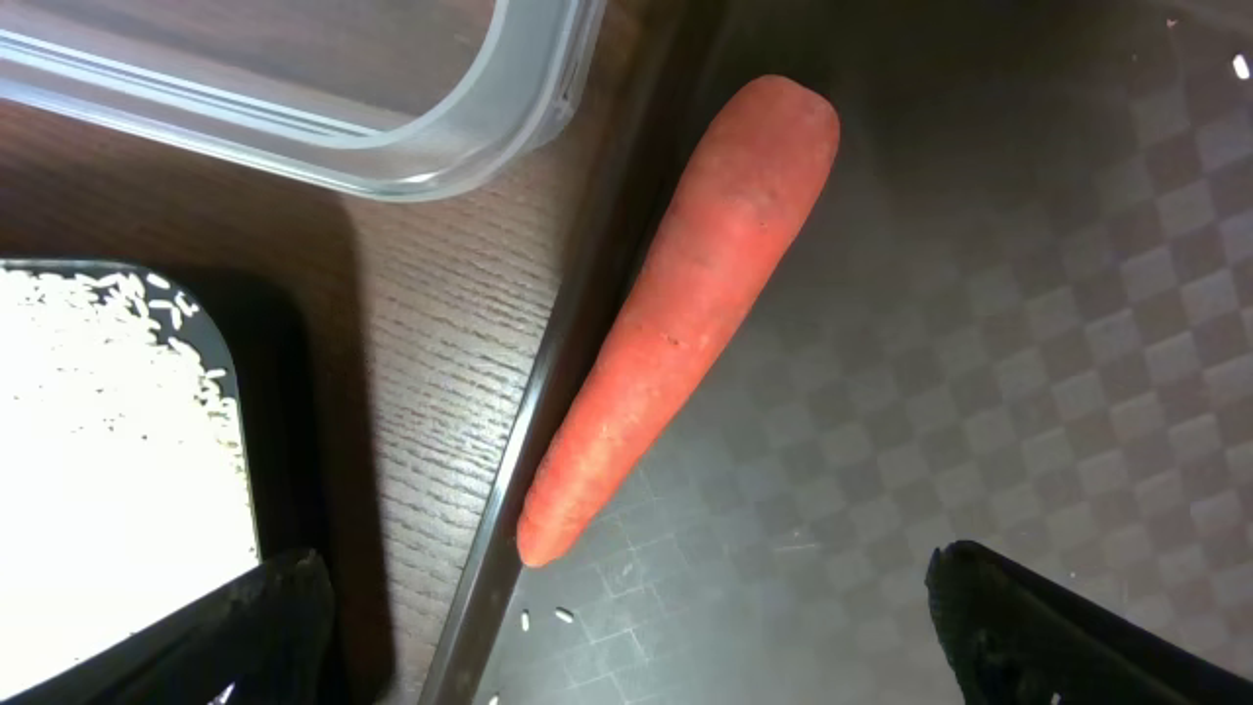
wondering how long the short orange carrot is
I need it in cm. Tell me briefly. Best guess, 13.7 cm.
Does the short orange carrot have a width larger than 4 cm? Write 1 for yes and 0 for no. 0
